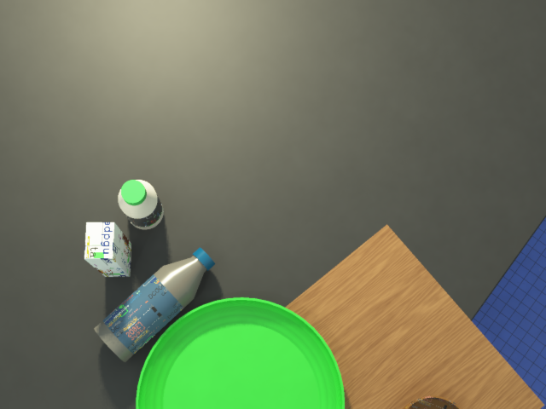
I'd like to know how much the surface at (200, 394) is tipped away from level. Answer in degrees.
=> ~0 deg
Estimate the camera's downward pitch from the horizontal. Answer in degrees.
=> ~75 deg
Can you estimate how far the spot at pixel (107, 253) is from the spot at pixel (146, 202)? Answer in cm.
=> ~9.1 cm
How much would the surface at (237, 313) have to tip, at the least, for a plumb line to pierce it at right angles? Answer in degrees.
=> ~35 deg
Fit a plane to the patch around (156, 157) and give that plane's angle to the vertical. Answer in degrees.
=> ~90 deg
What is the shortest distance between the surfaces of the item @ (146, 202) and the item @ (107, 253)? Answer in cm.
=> ~2.3 cm
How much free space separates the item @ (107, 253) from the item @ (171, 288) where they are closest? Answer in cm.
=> ~2.7 cm
